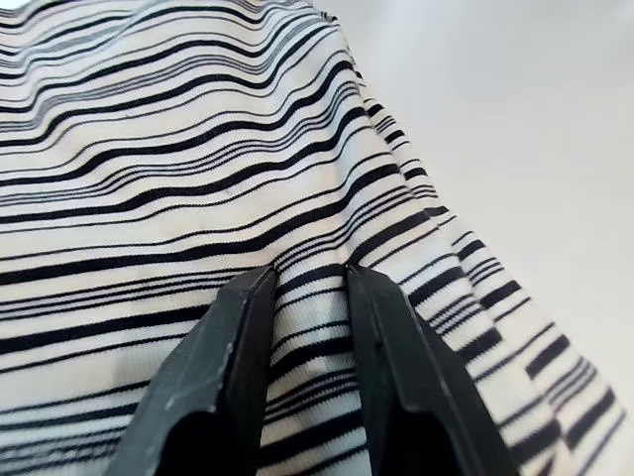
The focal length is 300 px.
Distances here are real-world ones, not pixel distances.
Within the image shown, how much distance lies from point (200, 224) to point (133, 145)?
46mm

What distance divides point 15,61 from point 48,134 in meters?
0.050

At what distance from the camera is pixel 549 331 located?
8.9 centimetres

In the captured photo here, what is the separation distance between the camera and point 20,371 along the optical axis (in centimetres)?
7.6

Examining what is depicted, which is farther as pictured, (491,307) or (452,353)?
(491,307)

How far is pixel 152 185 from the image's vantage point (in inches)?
4.36

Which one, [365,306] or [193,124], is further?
[193,124]

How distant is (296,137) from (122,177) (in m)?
0.067

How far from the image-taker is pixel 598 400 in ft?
0.262

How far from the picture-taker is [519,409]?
76 millimetres

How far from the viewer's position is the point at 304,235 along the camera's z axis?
108 millimetres

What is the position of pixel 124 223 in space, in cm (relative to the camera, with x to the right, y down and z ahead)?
(-6.5, -1.1, 10.3)

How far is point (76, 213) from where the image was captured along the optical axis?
0.340 ft

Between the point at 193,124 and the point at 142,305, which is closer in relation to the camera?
the point at 142,305

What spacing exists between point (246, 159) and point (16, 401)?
0.098 meters

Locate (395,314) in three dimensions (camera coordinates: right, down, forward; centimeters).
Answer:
(1.8, 1.3, 6.6)

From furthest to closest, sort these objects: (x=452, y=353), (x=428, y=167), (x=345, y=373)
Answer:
1. (x=428, y=167)
2. (x=345, y=373)
3. (x=452, y=353)

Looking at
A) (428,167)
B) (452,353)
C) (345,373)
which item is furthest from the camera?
(428,167)

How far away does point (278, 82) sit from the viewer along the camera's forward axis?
13.1 cm

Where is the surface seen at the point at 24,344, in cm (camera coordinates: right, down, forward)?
(-7.8, 2.4, 7.9)

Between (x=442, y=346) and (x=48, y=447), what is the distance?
0.095 metres

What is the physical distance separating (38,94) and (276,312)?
0.141 m

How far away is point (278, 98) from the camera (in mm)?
130
